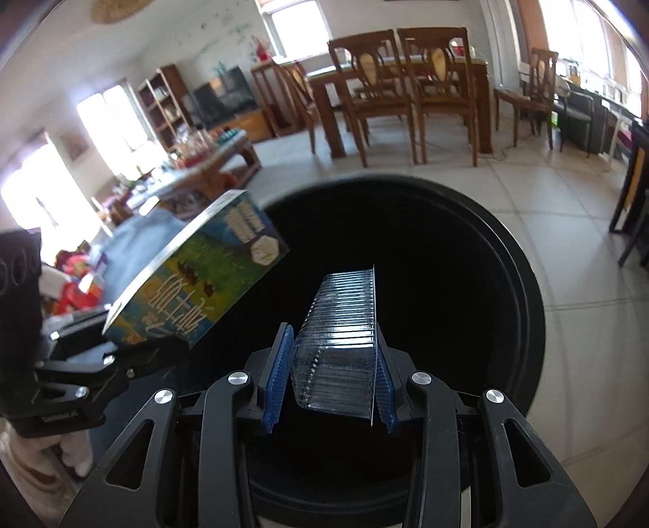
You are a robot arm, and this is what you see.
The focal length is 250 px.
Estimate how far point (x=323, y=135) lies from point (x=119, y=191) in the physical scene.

Estimated: 2.85 meters.

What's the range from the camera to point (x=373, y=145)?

The camera is 2.04 meters from point (x=373, y=145).

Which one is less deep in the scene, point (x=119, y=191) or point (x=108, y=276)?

Pretty sure it's point (x=108, y=276).

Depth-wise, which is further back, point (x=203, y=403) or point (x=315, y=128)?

That would be point (x=315, y=128).

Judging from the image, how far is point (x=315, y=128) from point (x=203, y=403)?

Estimated: 3.33 meters.

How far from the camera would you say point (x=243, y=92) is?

Roughly 2.72 meters.

